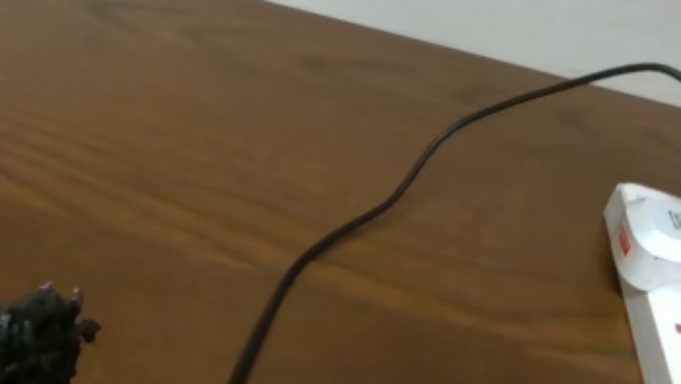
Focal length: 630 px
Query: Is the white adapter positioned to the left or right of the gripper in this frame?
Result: right
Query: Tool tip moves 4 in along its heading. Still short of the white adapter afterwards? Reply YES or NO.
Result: YES
